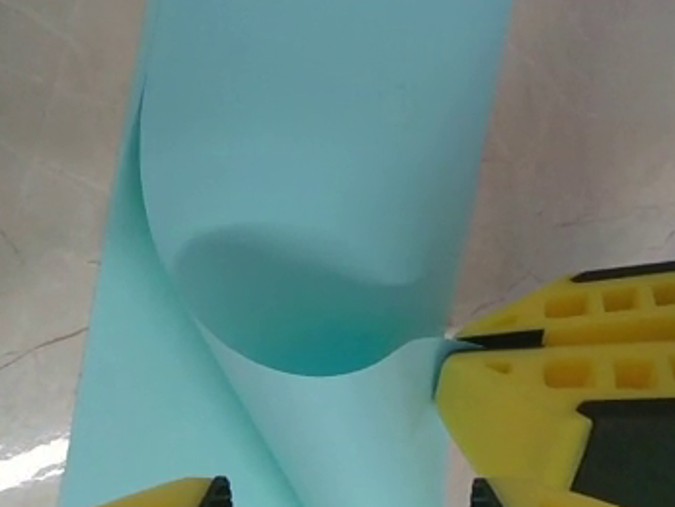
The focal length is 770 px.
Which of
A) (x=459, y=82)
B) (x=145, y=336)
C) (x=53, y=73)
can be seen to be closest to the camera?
(x=53, y=73)

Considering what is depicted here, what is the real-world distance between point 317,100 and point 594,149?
0.114 meters

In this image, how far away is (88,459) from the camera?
0.442 feet

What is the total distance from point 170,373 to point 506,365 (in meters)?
0.068

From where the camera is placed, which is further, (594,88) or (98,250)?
(594,88)

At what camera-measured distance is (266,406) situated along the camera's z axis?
15.2 centimetres

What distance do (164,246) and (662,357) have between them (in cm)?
9.7

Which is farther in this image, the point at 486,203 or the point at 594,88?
the point at 594,88

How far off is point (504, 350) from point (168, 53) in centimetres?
9.6

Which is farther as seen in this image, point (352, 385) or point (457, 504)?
point (457, 504)

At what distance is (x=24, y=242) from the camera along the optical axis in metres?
0.118

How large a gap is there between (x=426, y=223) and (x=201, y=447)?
0.073 meters

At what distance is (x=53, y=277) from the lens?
123mm

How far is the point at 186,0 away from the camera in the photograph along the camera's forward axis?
0.127 m

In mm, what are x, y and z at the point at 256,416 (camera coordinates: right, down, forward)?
(-16, 33, 155)

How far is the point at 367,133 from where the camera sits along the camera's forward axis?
16.4 cm

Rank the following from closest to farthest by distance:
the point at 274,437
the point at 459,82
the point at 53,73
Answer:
1. the point at 53,73
2. the point at 274,437
3. the point at 459,82

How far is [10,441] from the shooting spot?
0.124m

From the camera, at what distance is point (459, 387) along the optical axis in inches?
6.44

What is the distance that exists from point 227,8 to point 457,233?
87 mm

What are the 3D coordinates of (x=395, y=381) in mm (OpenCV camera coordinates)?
(12, 27, 165)

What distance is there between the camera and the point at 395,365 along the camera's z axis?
6.48 inches

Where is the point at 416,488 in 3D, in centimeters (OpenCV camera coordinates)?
(1.9, 5.5, 18.2)
